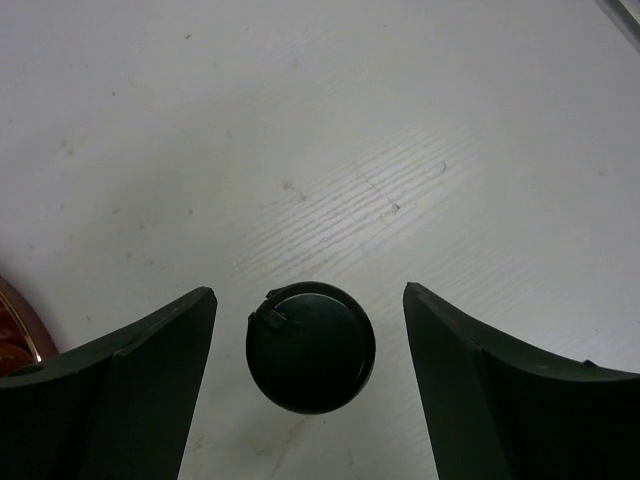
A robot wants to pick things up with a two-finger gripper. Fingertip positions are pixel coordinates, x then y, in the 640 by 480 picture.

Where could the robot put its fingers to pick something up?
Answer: [[245, 290], [384, 389]]

